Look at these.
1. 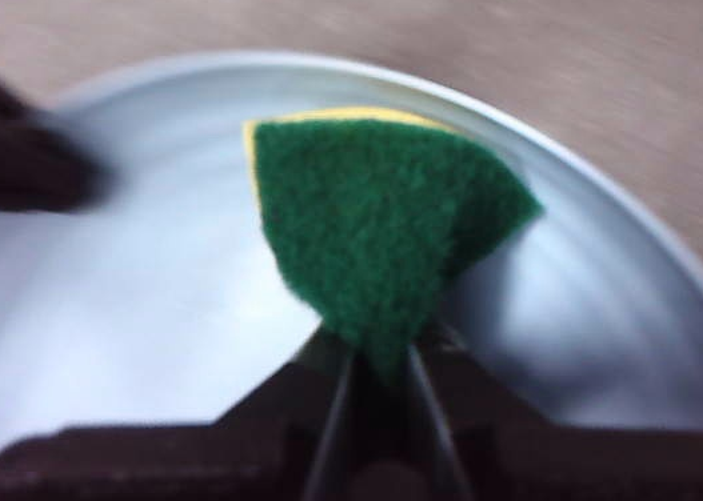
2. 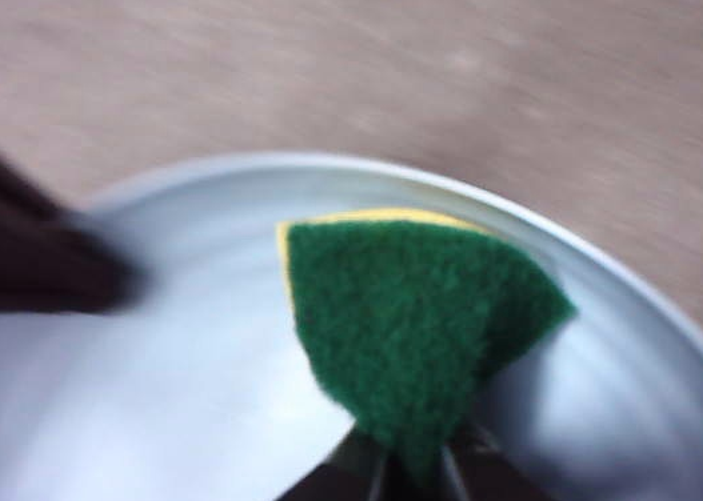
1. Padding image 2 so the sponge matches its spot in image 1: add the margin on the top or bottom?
Bottom.
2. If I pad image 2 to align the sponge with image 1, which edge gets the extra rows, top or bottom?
Bottom.
